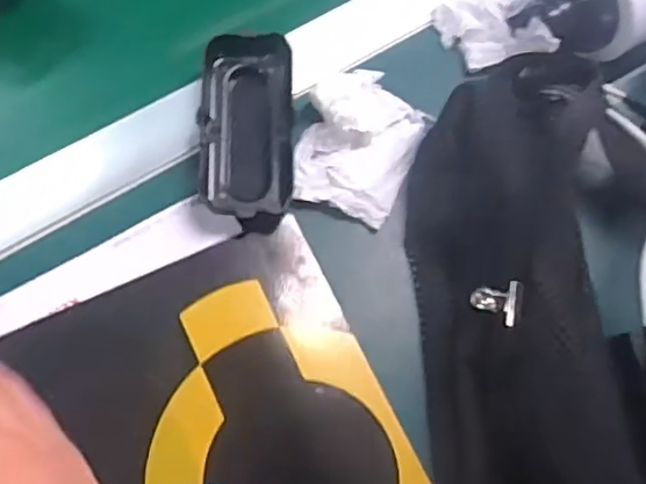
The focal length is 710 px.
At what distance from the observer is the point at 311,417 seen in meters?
0.372

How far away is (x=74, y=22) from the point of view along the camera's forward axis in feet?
2.004

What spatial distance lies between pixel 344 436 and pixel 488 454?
2.78 inches

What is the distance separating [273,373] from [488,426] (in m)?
0.110

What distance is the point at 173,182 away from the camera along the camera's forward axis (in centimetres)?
39.2

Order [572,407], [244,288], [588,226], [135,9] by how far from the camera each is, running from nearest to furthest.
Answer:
[572,407] < [244,288] < [588,226] < [135,9]

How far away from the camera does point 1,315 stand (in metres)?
0.367

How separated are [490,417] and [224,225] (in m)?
0.168

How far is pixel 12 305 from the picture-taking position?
0.369 meters

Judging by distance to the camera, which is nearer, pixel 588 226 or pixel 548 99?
pixel 548 99

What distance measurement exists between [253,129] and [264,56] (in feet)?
0.144

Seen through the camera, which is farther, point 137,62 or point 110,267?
point 137,62

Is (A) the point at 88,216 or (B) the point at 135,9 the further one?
(B) the point at 135,9

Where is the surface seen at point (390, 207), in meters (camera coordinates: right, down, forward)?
(0.037, -0.020, 0.397)

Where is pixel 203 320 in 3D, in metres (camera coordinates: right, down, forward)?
(-0.063, 0.041, 0.377)

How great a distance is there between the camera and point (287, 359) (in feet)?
1.237

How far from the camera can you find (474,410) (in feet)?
1.153

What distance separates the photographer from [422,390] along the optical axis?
0.386m

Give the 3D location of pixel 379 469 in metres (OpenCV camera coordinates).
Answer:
(0.028, 0.113, 0.365)

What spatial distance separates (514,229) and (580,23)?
137 millimetres

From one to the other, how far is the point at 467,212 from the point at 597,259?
0.108m

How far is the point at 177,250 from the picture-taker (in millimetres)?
389

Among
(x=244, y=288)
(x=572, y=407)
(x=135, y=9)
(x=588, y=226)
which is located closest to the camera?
(x=572, y=407)
